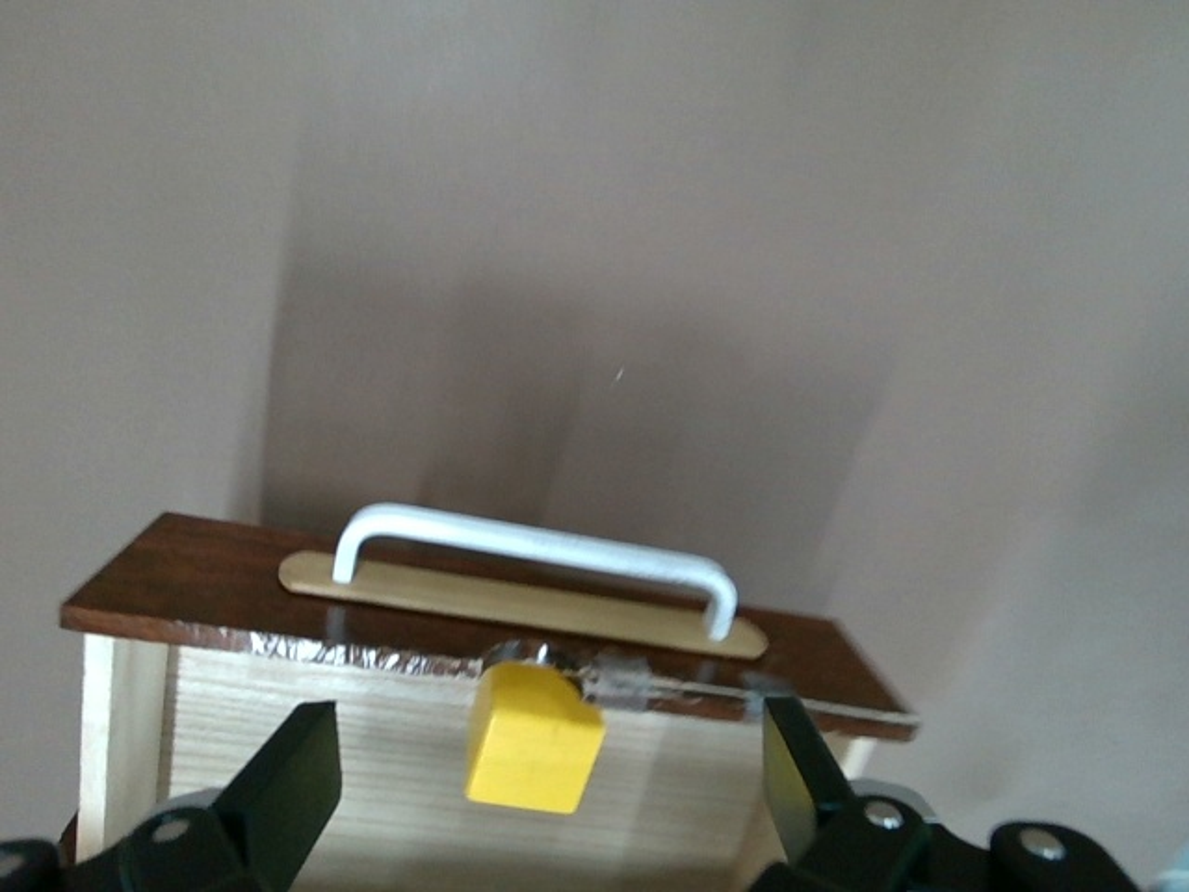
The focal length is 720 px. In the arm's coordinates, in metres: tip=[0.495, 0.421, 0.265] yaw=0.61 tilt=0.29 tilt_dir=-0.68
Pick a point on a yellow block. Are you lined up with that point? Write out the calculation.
Yellow block: pixel (534, 733)
Where the gripper would land: (535, 373)
Error right in the image: about -0.006 m
Error up in the image: about -0.103 m
Image right, in the arm's axes = (cos(yaw), sin(yaw)) = (cos(0.61), sin(0.61)) = (0.820, 0.573)
Image up, in the arm's axes = (-sin(yaw), cos(yaw)) = (-0.573, 0.820)
Move = error right * image right + error up * image up = -0.006 * (0.820, 0.573) + (-0.103) * (-0.573, 0.820) = (0.054, -0.088) m
Goal = tip + move = (0.495, 0.421) + (0.054, -0.088) = (0.549, 0.333) m
Distance to move = sqrt(0.054^2 + (-0.088)^2) = 0.103 m
Lined up (within 0.02 m)? 0.103 >= 0.02, so no
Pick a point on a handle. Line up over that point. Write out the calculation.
Handle: pixel (398, 521)
Where the gripper would land: (535, 373)
Error right in the image: about -0.054 m
Error up in the image: about -0.013 m
Image right, in the arm's axes = (cos(yaw), sin(yaw)) = (cos(0.61), sin(0.61)) = (0.820, 0.573)
Image up, in the arm's axes = (-sin(yaw), cos(yaw)) = (-0.573, 0.820)
Move = error right * image right + error up * image up = -0.054 * (0.820, 0.573) + (-0.013) * (-0.573, 0.820) = (-0.037, -0.042) m
Goal = tip + move = (0.495, 0.421) + (-0.037, -0.042) = (0.458, 0.379) m
Distance to move = sqrt((-0.037)^2 + (-0.042)^2) = 0.056 m
Lined up to begin with (within 0.02 m)? 0.056 >= 0.02, so no
